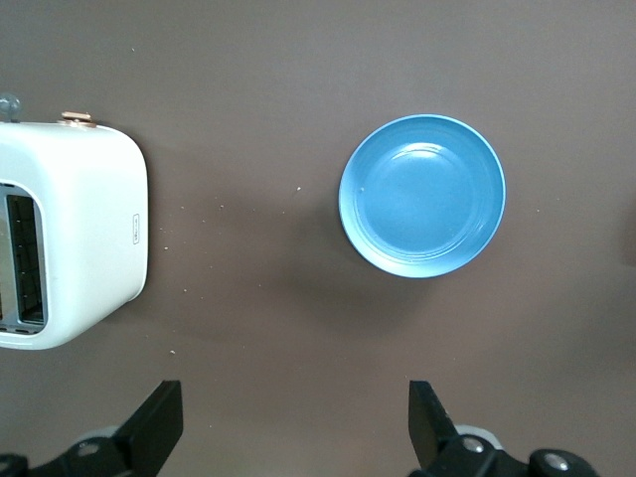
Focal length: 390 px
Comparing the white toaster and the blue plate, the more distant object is the blue plate.
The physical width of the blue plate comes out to 20 centimeters.
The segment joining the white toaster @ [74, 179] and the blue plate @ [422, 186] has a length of 38 centimeters.
